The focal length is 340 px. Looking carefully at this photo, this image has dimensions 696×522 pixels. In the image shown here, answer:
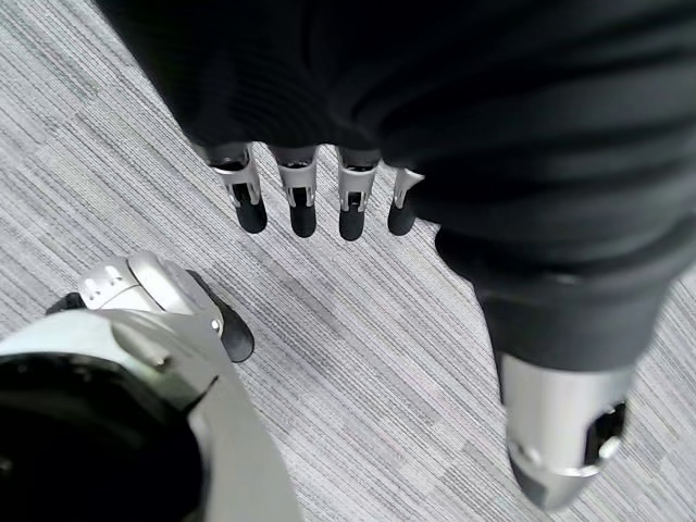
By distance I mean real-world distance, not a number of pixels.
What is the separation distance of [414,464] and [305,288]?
38.1 centimetres

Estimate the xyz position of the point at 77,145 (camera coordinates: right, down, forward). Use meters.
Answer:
(-0.424, -0.207, 0.520)

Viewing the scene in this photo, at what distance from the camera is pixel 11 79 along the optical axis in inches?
19.72

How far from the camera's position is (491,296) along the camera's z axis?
0.072m

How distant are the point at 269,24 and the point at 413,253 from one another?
54.7cm

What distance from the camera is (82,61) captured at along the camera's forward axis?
513 millimetres

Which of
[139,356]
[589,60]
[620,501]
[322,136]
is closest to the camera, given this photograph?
[589,60]

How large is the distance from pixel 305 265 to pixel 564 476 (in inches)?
19.86

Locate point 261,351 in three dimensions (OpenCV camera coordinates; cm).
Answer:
(-15.6, 11.8, 56.5)

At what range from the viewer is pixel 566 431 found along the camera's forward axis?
0.076 m

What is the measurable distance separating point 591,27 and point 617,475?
95.3 centimetres

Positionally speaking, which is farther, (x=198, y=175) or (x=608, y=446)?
(x=198, y=175)

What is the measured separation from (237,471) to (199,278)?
0.472m

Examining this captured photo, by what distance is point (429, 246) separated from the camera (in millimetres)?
604

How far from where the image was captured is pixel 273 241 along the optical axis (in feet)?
1.839

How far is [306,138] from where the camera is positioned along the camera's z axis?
10.7 centimetres

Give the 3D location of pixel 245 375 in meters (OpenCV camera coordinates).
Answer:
(-0.182, 0.157, 0.563)

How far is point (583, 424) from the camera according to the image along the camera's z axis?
0.238 feet

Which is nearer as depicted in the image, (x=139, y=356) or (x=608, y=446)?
(x=608, y=446)

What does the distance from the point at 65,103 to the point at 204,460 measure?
642 mm

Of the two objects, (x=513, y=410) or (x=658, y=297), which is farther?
(x=513, y=410)

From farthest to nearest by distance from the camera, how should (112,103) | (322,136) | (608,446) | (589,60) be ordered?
(112,103)
(322,136)
(608,446)
(589,60)

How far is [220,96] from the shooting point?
0.092 metres
